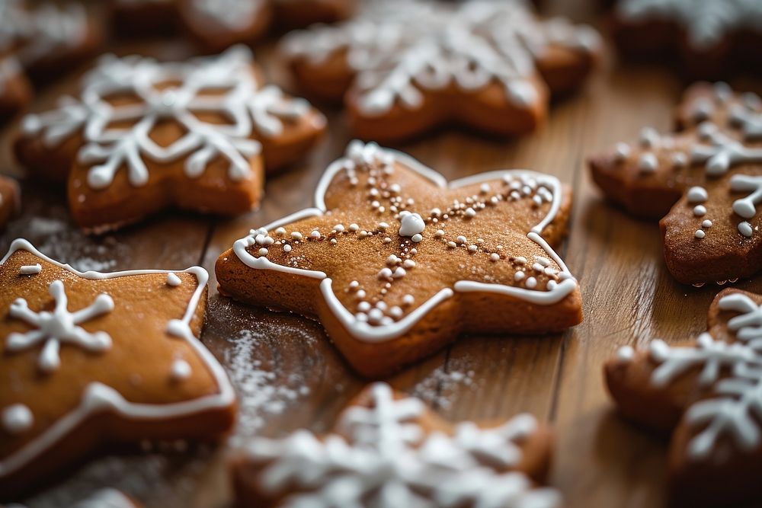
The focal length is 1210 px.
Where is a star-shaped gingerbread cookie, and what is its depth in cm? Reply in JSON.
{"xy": [411, 257], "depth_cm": 26.8}
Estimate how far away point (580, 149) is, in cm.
31.9
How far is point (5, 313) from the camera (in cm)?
25.9
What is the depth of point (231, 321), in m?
0.27
